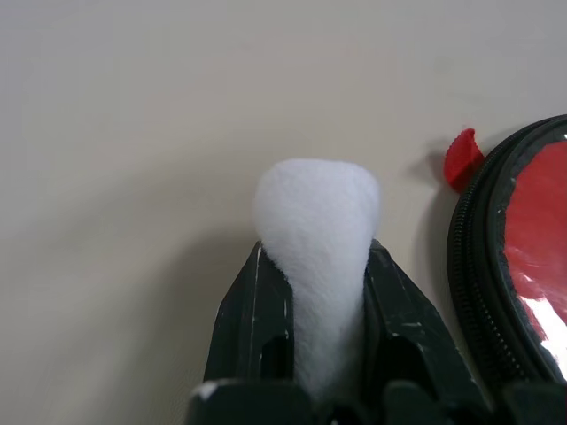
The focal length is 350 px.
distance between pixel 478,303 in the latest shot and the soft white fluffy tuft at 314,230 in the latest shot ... 0.07 m
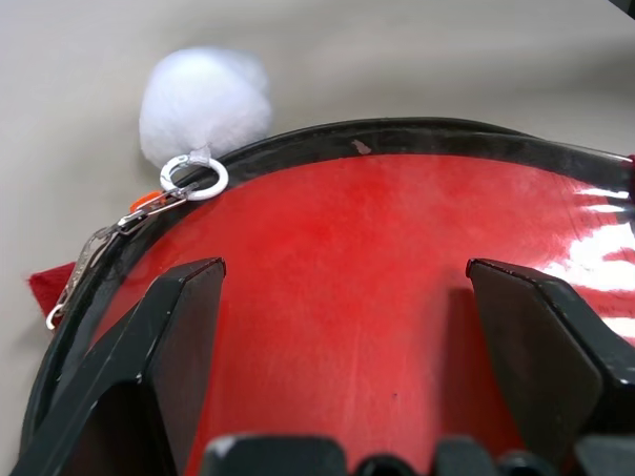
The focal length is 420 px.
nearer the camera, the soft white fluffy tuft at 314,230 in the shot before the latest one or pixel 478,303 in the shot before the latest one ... the soft white fluffy tuft at 314,230 in the shot before the latest one
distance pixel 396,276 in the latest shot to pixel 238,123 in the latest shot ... 0.09 m
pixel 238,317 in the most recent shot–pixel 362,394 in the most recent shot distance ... 0.04 m
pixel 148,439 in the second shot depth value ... 0.06 m
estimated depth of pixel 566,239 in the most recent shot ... 0.11 m
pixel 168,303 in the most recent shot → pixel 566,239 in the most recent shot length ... 0.11 m
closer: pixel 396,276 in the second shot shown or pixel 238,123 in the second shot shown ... pixel 396,276 in the second shot shown
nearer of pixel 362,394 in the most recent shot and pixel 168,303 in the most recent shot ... pixel 168,303 in the most recent shot
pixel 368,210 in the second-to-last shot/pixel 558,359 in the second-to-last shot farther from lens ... pixel 558,359 in the second-to-last shot
